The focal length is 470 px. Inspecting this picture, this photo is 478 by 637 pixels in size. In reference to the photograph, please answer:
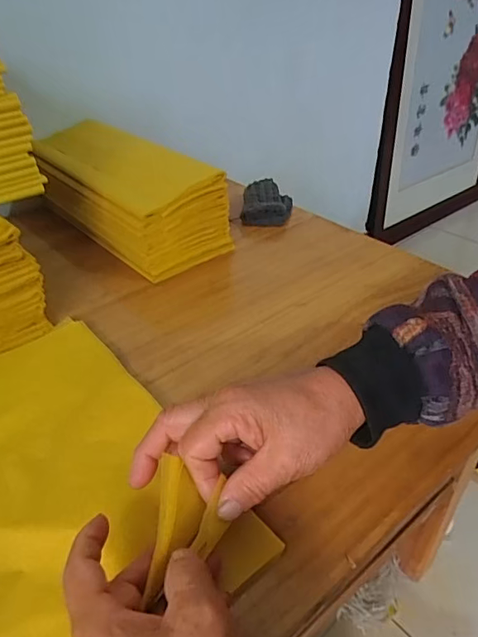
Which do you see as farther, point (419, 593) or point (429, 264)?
point (419, 593)

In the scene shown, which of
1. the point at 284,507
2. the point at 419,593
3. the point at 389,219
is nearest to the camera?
the point at 284,507

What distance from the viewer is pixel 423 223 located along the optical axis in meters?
1.627

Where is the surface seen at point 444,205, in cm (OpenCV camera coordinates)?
(74.0, -40.6, 167.6)

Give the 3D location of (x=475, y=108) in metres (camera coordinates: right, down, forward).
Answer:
(0.795, -0.706, 1.567)

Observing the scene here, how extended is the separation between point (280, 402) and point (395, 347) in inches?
3.24

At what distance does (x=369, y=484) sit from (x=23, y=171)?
0.403m

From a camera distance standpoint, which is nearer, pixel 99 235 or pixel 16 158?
pixel 16 158

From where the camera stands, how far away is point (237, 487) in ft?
0.888

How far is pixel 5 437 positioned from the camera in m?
0.345

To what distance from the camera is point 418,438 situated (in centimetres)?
34.9

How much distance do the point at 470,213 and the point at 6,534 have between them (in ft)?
6.247

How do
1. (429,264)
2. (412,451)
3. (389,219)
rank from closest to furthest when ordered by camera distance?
(412,451) < (429,264) < (389,219)

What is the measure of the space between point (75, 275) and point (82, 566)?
390 millimetres

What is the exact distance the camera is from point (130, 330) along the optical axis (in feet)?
1.528

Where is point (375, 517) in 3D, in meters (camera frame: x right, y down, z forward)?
(0.089, 0.130, 0.304)

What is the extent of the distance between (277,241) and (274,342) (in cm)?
20.8

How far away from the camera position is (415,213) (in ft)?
5.200

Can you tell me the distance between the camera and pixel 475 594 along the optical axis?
0.689 metres

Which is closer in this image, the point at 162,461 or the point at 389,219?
the point at 162,461

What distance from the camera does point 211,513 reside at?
271 millimetres

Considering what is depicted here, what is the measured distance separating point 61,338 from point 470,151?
1.672 m

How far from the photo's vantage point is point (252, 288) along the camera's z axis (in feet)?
1.715
